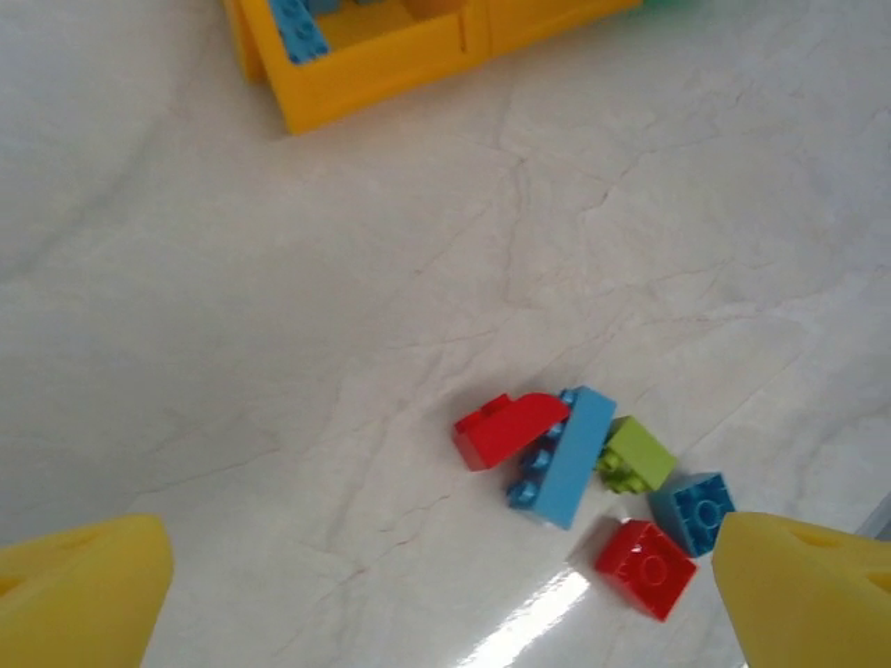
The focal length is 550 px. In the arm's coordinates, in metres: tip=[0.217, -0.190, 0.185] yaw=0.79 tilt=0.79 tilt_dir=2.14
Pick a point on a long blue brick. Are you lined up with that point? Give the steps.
Long blue brick: pixel (564, 457)
Spot straight below the gripper: (361, 525)
Offset right in the image ≈ 0.087 m
Offset up in the image ≈ 0.029 m
Image right, in the arm's axes = (cos(yaw), sin(yaw)) = (cos(0.79), sin(0.79)) = (0.704, 0.710)
Image up, in the arm's axes = (-sin(yaw), cos(yaw)) = (-0.710, 0.704)
Move = offset right × image right + offset up × image up = 0.087 × (0.704, 0.710) + 0.029 × (-0.710, 0.704) = (0.041, 0.082) m
Goal = tip + move = (0.217, -0.190) + (0.041, 0.082) = (0.258, -0.108) m
Length of the move = √(0.041² + 0.082²) = 0.092 m
Lined up (within 0.02 m)? 0.092 ≥ 0.02, so no
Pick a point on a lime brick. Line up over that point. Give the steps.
Lime brick: pixel (636, 457)
Spot straight below the gripper: (361, 525)
Offset right in the image ≈ 0.123 m
Offset up in the image ≈ 0.029 m
Image right, in the arm's axes = (cos(yaw), sin(yaw)) = (cos(0.79), sin(0.79)) = (0.704, 0.710)
Image up, in the arm's axes = (-sin(yaw), cos(yaw)) = (-0.710, 0.704)
Move = offset right × image right + offset up × image up = 0.123 × (0.704, 0.710) + 0.029 × (-0.710, 0.704) = (0.066, 0.108) m
Goal = tip + move = (0.217, -0.190) + (0.066, 0.108) = (0.283, -0.082) m
Length of the move = √(0.066² + 0.108²) = 0.127 m
Lined up to begin with (within 0.02 m)? 0.127 ≥ 0.02, so no
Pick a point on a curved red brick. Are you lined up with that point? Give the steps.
Curved red brick: pixel (508, 429)
Spot straight below the gripper: (361, 525)
Offset right in the image ≈ 0.061 m
Offset up in the image ≈ 0.041 m
Image right, in the arm's axes = (cos(yaw), sin(yaw)) = (cos(0.79), sin(0.79)) = (0.704, 0.710)
Image up, in the arm's axes = (-sin(yaw), cos(yaw)) = (-0.710, 0.704)
Move = offset right × image right + offset up × image up = 0.061 × (0.704, 0.710) + 0.041 × (-0.710, 0.704) = (0.014, 0.072) m
Goal = tip + move = (0.217, -0.190) + (0.014, 0.072) = (0.231, -0.118) m
Length of the move = √(0.014² + 0.072²) = 0.073 m
Lined up (within 0.02 m)? 0.073 ≥ 0.02, so no
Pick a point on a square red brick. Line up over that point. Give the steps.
Square red brick: pixel (648, 568)
Spot straight below the gripper: (361, 525)
Offset right in the image ≈ 0.129 m
Offset up in the image ≈ -0.021 m
Image right, in the arm's axes = (cos(yaw), sin(yaw)) = (cos(0.79), sin(0.79)) = (0.704, 0.710)
Image up, in the arm's axes = (-sin(yaw), cos(yaw)) = (-0.710, 0.704)
Move = offset right × image right + offset up × image up = 0.129 × (0.704, 0.710) + (-0.021) × (-0.710, 0.704) = (0.106, 0.077) m
Goal = tip + move = (0.217, -0.190) + (0.106, 0.077) = (0.323, -0.113) m
Length of the move = √(0.106² + 0.077²) = 0.131 m
Lined up to begin with (within 0.02 m)? 0.131 ≥ 0.02, so no
